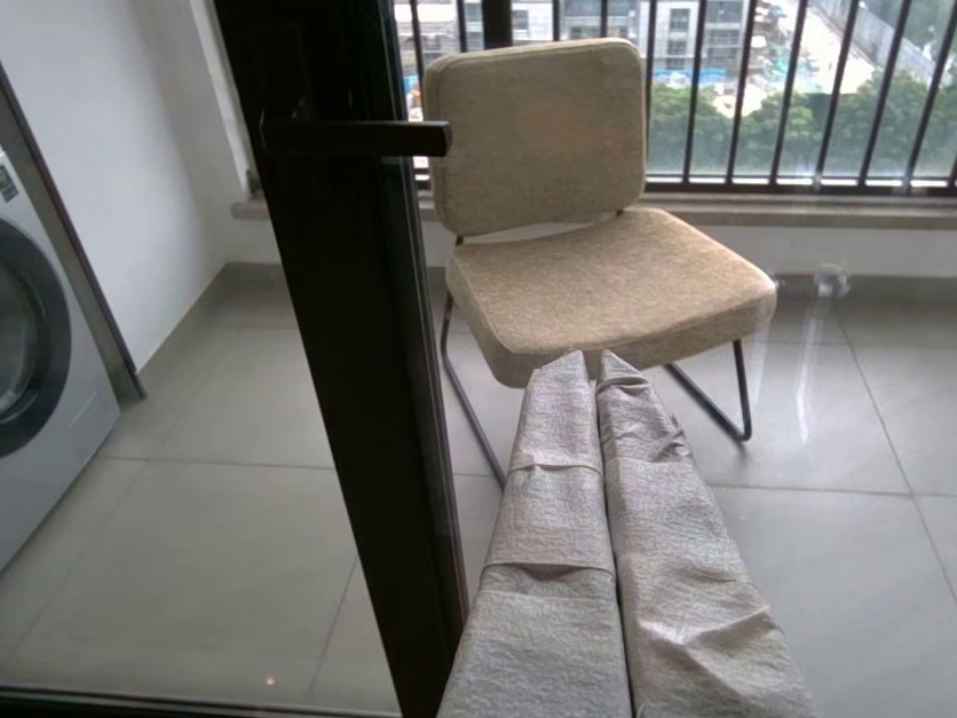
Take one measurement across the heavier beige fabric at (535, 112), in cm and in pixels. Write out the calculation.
Physical size ≈ 37.3 cm
Edges: (528, 46), (547, 221)
Size in pixels = √((547 - 528)² + (221 - 46)²) = 176 px
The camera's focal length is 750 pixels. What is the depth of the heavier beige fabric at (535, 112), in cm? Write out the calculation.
Depth = focal length · physical size / size in pixels = 750 · 37.3 / 176 = 158.9 cm
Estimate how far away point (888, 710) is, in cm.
123.5
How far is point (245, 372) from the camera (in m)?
1.965
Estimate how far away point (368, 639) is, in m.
1.375
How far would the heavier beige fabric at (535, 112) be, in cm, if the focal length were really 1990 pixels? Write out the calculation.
Depth = focal length · physical size / size in pixels = 1990 · 37.3 / 176 = 421.7 cm
